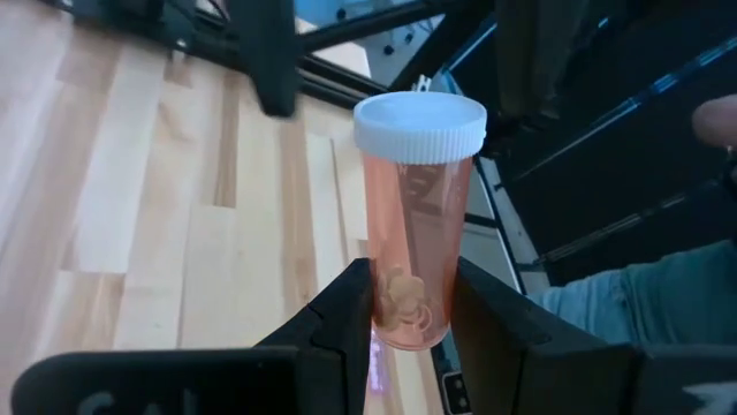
In the wrist camera's image, what's the vertical gap between the pink medicine bottle at pixel (420, 128) and the gripper's pointing direction? [millimeters] Roughly is fine. Reply in plain English. In the gripper frame, the pink medicine bottle at pixel (420, 128)'s up/down displacement from the approach line is 46 mm up.
depth from camera for the pink medicine bottle at pixel (420, 128)
[millimeters] Roughly is fine. Reply in plain English. Along the camera's viewing axis, the pink medicine bottle at pixel (420, 128) is 69 mm out.
